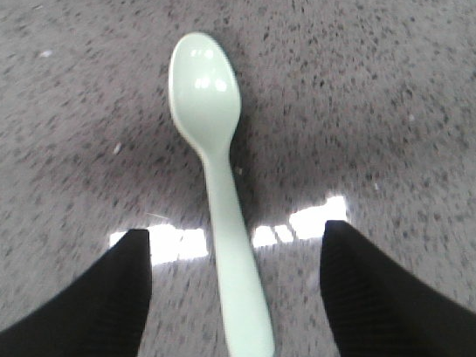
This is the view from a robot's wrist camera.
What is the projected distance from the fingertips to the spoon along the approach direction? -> Close to 4 inches.
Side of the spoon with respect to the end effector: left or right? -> Left, that's it.
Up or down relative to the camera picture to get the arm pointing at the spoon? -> Up.
